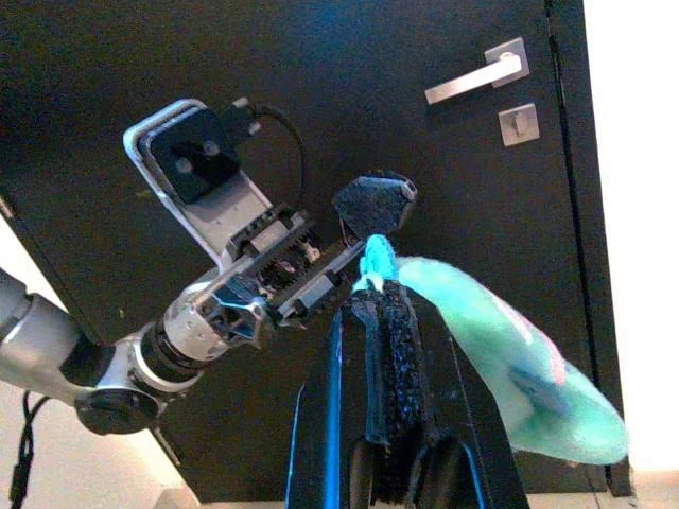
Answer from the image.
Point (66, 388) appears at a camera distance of 30.7 cm.
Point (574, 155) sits 58.6 cm from the camera.
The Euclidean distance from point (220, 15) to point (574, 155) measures 52.6 cm.
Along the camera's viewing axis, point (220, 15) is 59.8 cm out.
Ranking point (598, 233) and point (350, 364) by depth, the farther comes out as point (598, 233).
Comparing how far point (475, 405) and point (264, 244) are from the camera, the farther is point (264, 244).
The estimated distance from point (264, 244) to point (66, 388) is 20.7 cm.
